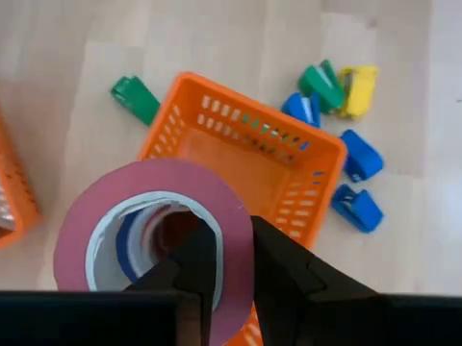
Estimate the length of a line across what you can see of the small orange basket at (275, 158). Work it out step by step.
Physical span ≈ 11.2 cm
Edges: (157, 116), (330, 196)
Span in the image = √((330 − 157)² + (196 − 116)²) = 191 px
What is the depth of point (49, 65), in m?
0.24
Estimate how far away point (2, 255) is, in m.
0.22
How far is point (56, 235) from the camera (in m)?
0.23
